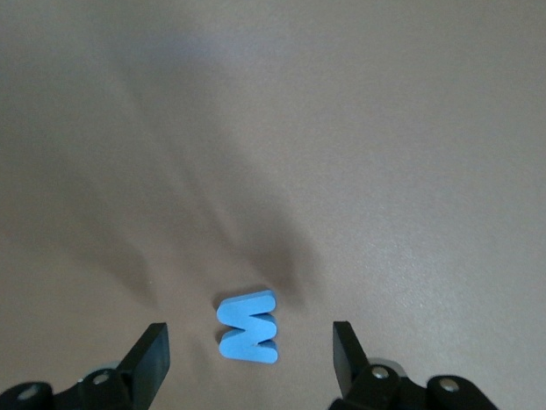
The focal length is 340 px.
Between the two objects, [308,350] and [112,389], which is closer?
[112,389]

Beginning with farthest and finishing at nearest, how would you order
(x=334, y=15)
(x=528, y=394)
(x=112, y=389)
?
(x=528, y=394) > (x=334, y=15) > (x=112, y=389)

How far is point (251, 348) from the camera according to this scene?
0.595 ft

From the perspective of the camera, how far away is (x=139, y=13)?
6.79 inches

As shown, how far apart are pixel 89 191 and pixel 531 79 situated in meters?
0.242

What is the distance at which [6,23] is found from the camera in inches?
6.81

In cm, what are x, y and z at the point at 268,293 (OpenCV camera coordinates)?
(-0.3, 4.8, 18.3)

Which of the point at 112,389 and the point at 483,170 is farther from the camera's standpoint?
the point at 483,170

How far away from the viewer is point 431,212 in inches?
7.22

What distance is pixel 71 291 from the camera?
187 millimetres

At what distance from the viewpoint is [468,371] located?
192 mm

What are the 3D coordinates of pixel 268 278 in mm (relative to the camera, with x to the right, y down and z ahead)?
(-3, 41, 186)

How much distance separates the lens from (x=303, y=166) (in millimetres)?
181

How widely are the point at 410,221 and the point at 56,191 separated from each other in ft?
0.629

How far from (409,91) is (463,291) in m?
0.113

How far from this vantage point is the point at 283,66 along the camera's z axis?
17.6cm

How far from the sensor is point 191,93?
0.177 meters

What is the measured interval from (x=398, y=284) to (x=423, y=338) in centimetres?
3.5

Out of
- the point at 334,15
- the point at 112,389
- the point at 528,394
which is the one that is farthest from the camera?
the point at 528,394

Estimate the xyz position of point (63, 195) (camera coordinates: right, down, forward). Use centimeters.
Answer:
(-11.3, -0.5, 18.1)

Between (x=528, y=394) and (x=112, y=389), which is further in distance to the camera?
(x=528, y=394)

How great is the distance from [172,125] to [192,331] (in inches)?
4.45

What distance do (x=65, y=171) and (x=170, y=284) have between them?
83mm
